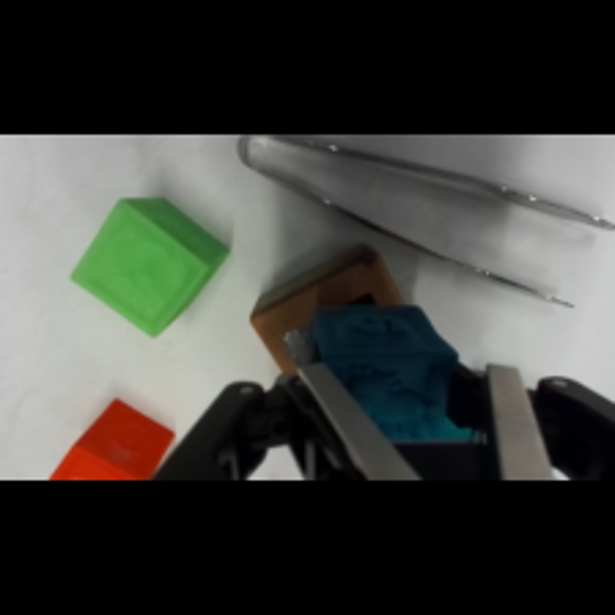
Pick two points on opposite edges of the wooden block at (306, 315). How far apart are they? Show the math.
Real size: about 8.4 cm
Endpoints: (264, 343), (384, 266)
Size in the image = sqrt((384 - 264)^2 + (343 - 266)^2) = 143 px
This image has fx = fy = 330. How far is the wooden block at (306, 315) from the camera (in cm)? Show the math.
Distance from the camera = focal length * real size / size in the image = 330 * 8.4 / 143 = 19.4 cm
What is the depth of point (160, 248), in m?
0.17
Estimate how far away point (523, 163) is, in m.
0.20
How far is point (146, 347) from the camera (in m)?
0.24
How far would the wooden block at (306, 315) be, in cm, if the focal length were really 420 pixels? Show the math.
Distance from the camera = focal length * real size / size in the image = 420 * 8.4 / 143 = 24.7 cm
